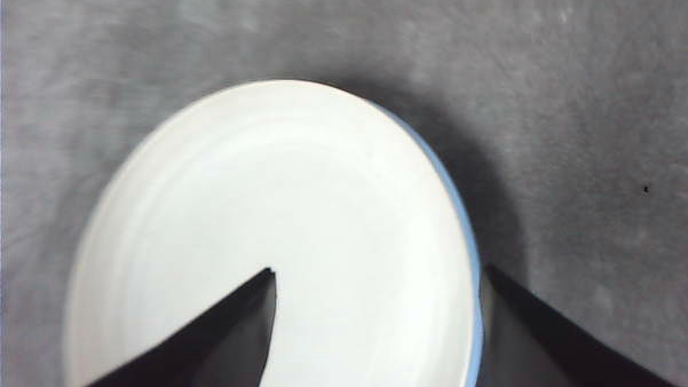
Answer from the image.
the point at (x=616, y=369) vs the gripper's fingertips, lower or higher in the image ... lower
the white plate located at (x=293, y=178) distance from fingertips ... 14.3 cm
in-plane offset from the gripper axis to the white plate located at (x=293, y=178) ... 4.2 cm to the left / 3.0 cm down
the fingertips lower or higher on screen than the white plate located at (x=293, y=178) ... lower
